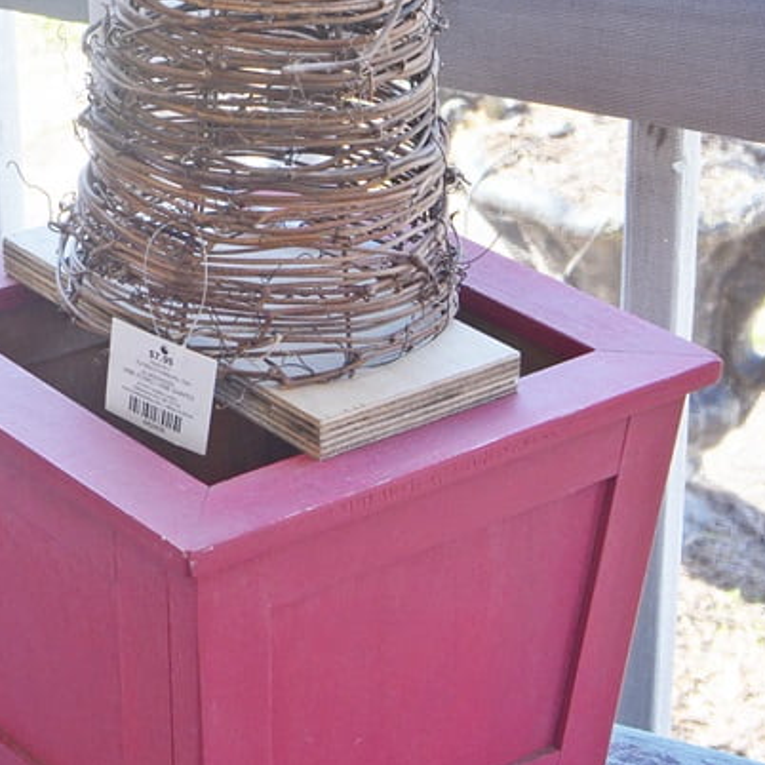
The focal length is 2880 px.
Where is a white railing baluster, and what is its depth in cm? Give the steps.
Location: (665, 305)
Opposite edges: (653, 727), (665, 128)
Apparent size = √((665 − 653)² + (727 − 128)²) = 599 px
Actual size ≈ 39.8 cm
Distance from the camera = focal length × actual size / apparent size = 2880 × 39.8 / 599 = 191.4 cm
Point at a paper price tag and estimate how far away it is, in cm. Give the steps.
Location: (160, 385)
Opposite edges: (113, 320), (206, 448)
Apparent size = √((206 − 113)² + (448 − 320)²) = 158 px
Actual size ≈ 8.2 cm
Distance from the camera = focal length × actual size / apparent size = 2880 × 8.2 / 158 = 149.5 cm
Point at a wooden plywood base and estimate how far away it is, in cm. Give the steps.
Location: (345, 396)
Opposite edges: (6, 271), (501, 396)
Apparent size = √((501 − 6)² + (396 − 271)²) = 511 px
Actual size ≈ 26.4 cm
Distance from the camera = focal length × actual size / apparent size = 2880 × 26.4 / 511 = 148.8 cm
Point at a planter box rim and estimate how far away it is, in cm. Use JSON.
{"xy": [286, 478], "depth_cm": 144.9}
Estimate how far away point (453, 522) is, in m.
1.500
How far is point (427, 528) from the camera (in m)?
1.489
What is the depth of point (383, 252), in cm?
149.8
